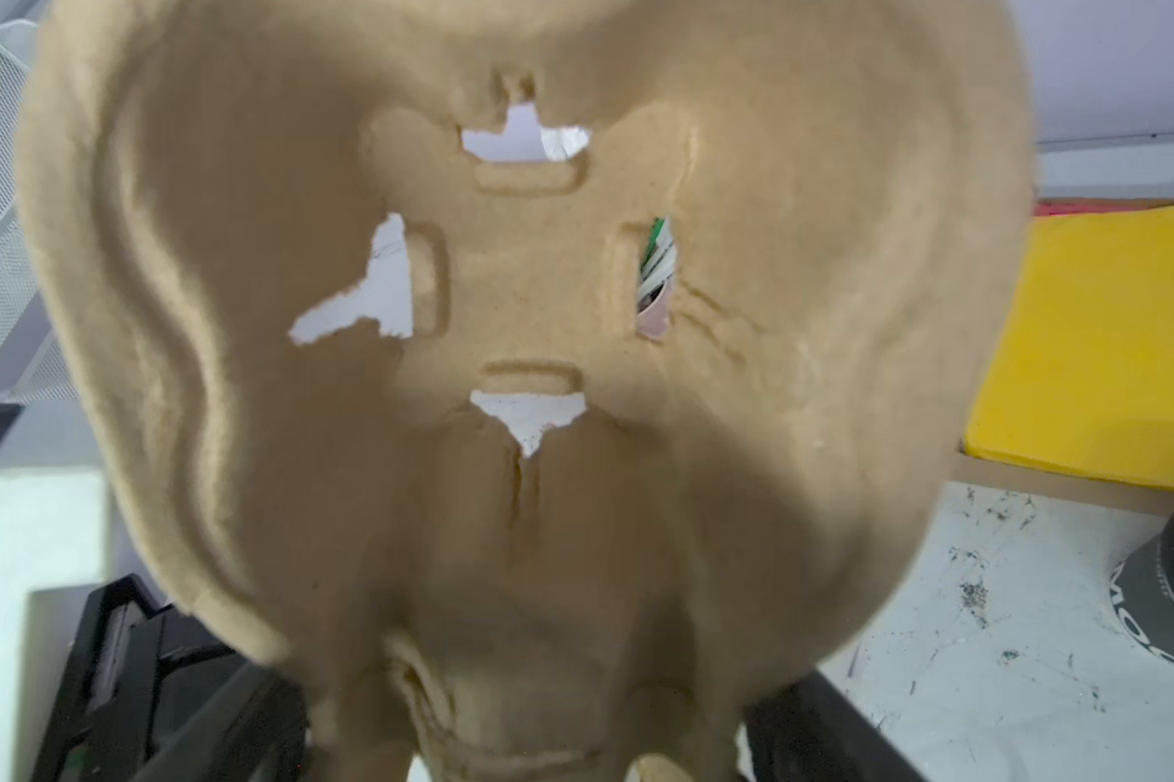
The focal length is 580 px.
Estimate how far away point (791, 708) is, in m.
0.08
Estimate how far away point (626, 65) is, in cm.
6.2
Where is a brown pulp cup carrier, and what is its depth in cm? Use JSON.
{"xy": [316, 5], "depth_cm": 5.7}
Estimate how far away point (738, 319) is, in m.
0.07
